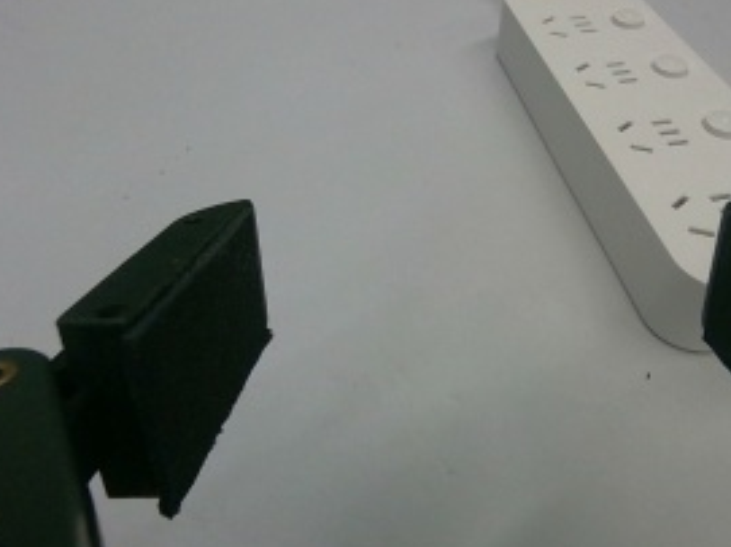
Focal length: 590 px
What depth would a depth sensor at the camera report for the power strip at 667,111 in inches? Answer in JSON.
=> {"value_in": 8}
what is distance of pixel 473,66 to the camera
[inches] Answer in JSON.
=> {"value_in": 12}
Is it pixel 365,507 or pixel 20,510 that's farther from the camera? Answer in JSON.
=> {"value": "pixel 365,507"}
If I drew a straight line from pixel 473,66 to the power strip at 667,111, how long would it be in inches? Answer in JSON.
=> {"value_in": 4}
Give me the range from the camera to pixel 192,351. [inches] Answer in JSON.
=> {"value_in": 3}
